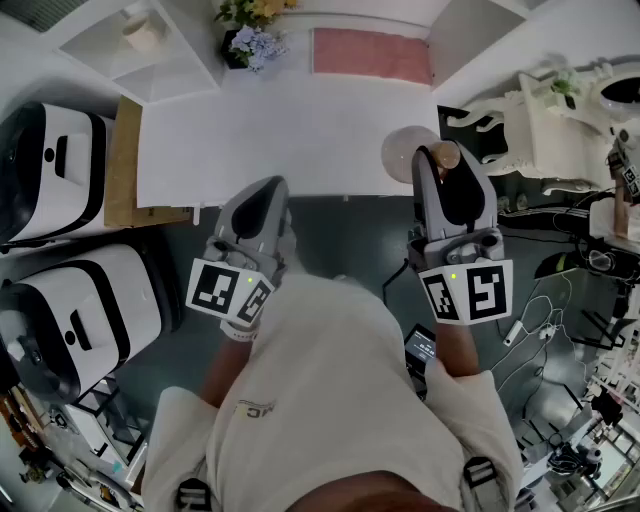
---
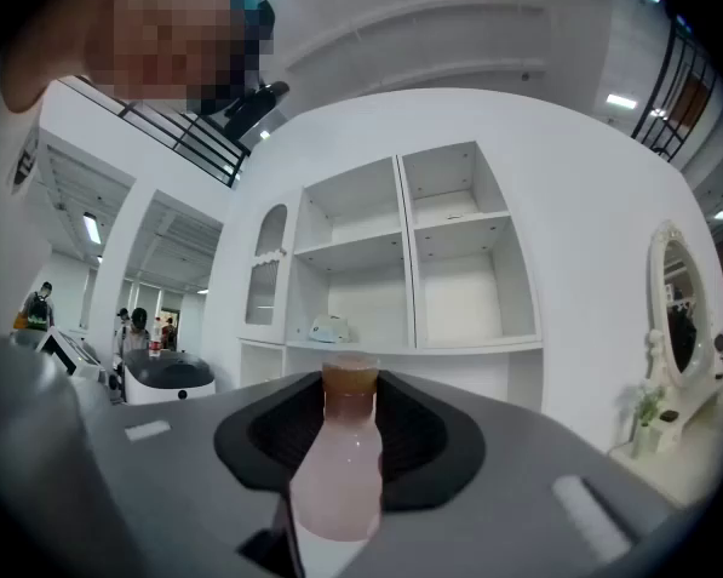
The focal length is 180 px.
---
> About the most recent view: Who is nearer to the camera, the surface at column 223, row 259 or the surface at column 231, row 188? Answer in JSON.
{"estimate": "surface at column 223, row 259"}
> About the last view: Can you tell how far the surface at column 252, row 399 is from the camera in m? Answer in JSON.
{"estimate_m": 0.067}
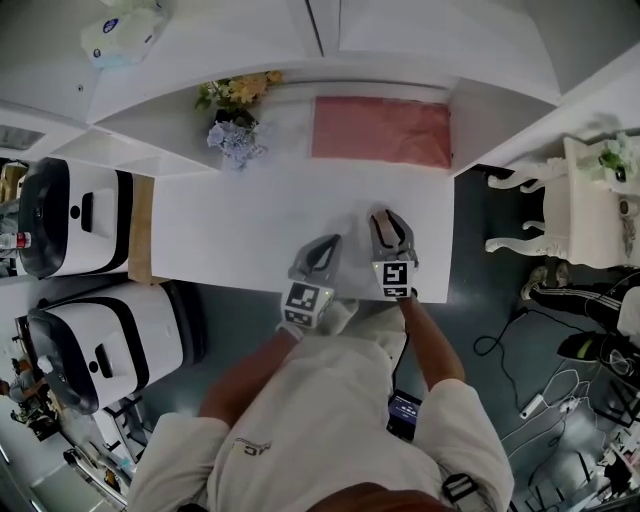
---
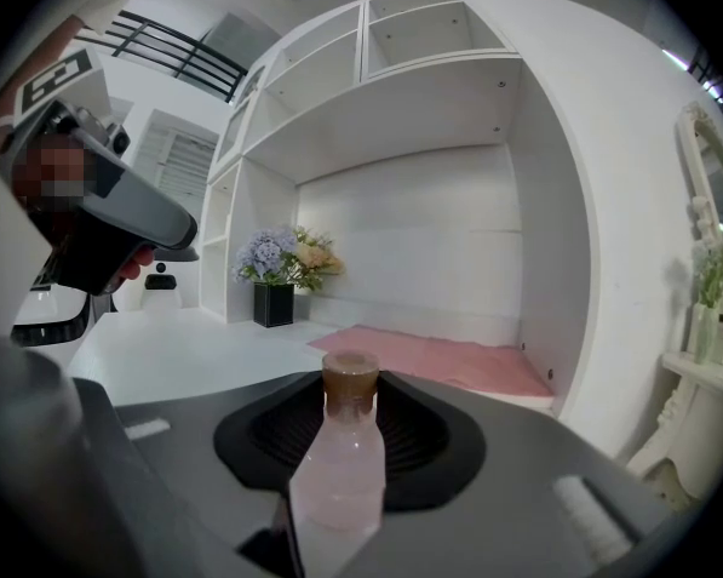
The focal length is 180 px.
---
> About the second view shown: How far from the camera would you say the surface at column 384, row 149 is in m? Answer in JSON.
{"estimate_m": 0.873}
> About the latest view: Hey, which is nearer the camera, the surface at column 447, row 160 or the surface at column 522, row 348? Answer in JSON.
{"estimate": "surface at column 522, row 348"}
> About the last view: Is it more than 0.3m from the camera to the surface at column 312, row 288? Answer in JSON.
{"estimate": true}
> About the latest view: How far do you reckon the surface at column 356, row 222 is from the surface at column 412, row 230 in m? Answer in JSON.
{"estimate_m": 0.170}
